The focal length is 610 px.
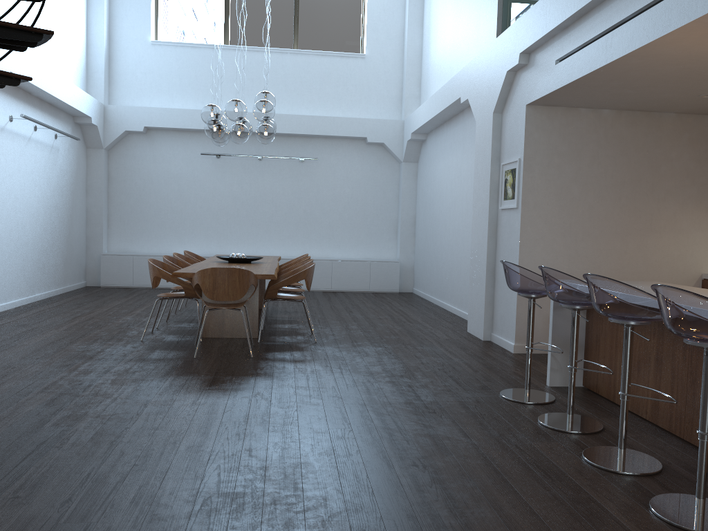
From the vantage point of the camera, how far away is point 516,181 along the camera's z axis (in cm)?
625

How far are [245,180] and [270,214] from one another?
32.3 inches

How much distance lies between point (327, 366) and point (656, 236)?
12.1 feet

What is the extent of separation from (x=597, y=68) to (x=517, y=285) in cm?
183

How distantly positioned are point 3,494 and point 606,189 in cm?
573

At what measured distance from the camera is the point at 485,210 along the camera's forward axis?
6.97 m

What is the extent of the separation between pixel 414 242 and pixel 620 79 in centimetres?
721

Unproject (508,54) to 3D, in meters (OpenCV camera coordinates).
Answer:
(1.60, -2.18, 6.35)

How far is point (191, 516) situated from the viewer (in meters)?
2.55

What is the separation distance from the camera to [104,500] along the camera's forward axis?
267 centimetres

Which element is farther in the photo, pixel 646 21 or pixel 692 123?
pixel 692 123

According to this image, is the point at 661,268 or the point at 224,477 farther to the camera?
the point at 661,268

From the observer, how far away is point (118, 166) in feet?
38.2

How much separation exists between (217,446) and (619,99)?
4.74 m

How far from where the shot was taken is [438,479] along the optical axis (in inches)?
118

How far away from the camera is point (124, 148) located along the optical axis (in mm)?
11624

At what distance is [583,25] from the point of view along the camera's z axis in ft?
16.3

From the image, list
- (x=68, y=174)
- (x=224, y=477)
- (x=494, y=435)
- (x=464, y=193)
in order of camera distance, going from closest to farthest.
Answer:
(x=224, y=477) → (x=494, y=435) → (x=464, y=193) → (x=68, y=174)

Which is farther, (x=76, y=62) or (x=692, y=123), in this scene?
(x=76, y=62)

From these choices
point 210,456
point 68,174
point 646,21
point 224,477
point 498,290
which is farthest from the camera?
point 68,174

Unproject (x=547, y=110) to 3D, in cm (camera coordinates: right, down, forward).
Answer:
(194, -155, 614)

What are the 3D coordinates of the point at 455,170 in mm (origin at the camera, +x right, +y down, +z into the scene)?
(1539, -1445, 9319)

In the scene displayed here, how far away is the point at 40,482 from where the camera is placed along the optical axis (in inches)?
111
